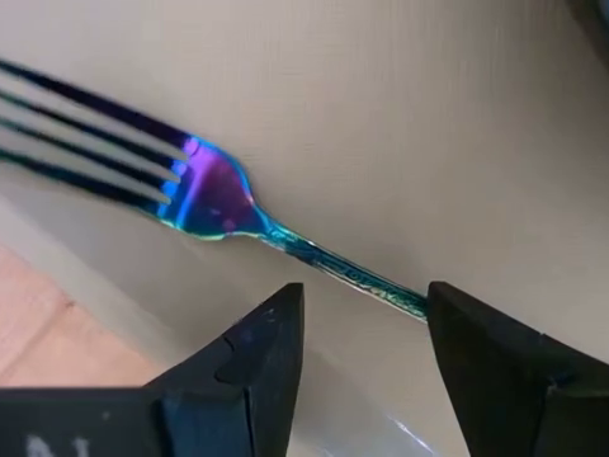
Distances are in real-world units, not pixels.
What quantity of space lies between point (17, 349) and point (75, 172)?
0.060m

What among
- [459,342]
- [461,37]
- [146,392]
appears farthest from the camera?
[461,37]

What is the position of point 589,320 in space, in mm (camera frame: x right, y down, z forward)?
(88, 28, 120)

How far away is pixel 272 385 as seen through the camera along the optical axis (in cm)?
7.2

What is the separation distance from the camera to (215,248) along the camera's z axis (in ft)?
0.398

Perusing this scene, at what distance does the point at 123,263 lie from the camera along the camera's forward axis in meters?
0.121

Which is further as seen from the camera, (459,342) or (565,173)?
(565,173)

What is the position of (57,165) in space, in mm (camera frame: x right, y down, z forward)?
(-69, -18, 118)

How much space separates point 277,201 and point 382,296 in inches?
1.65

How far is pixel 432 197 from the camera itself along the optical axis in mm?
116

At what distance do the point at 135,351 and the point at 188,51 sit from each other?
0.089 meters

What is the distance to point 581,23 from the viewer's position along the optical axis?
0.104m

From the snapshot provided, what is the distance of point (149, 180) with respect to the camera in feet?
0.384

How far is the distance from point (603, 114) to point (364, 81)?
6.7cm

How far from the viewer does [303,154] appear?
11.5 centimetres

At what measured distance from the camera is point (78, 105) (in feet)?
0.375

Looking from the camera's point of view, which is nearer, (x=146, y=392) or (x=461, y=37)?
(x=146, y=392)

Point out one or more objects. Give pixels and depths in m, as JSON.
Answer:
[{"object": "fork", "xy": [216, 205], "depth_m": 0.116}]
